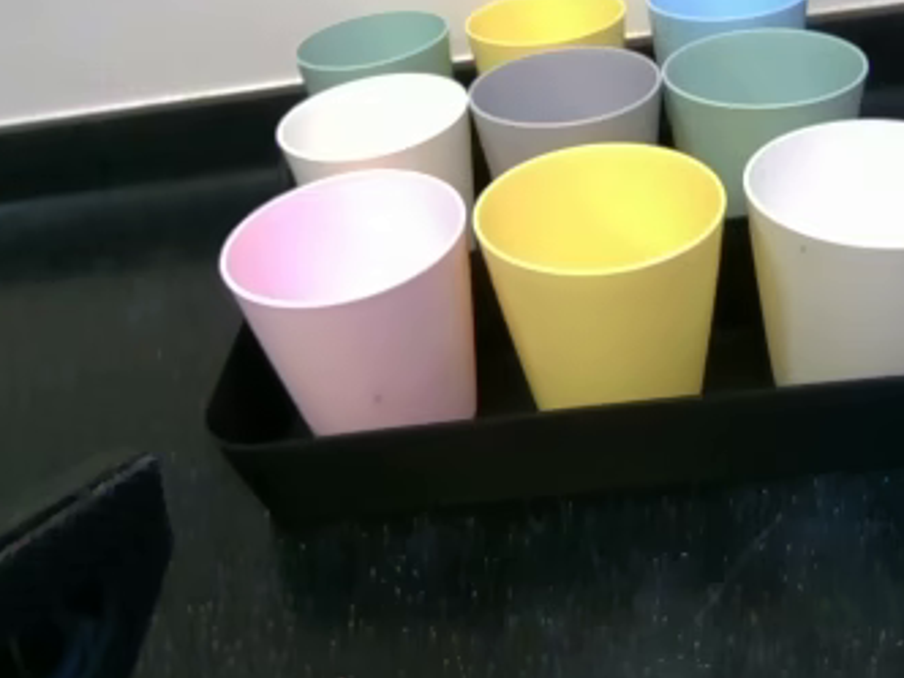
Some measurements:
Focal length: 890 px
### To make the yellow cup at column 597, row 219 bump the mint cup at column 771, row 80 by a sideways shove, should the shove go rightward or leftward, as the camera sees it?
Rightward.

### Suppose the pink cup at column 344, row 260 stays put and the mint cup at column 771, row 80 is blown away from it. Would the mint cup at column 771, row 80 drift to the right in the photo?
Yes.

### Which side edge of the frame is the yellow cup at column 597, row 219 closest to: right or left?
Right.

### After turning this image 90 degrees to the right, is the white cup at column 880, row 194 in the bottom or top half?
Bottom.

